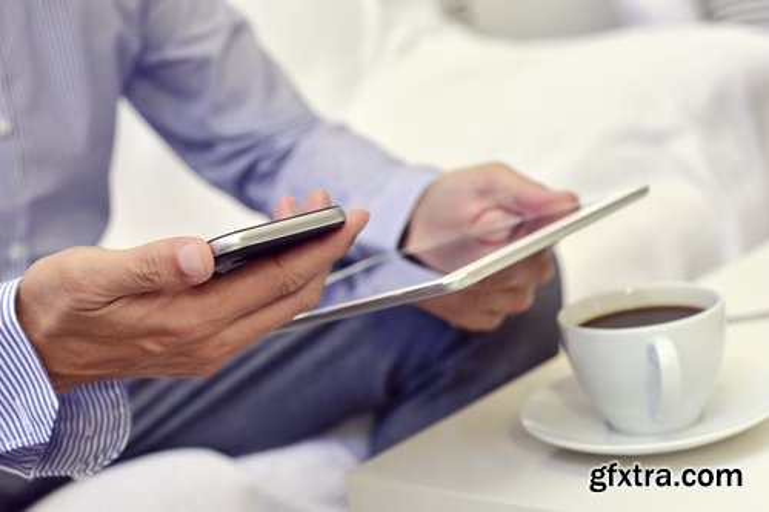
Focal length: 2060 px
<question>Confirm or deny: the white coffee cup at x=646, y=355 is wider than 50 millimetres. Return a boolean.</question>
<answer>true</answer>
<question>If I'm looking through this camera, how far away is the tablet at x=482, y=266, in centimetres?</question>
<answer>110.1 centimetres</answer>
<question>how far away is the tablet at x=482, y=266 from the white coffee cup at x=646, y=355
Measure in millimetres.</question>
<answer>116 millimetres</answer>
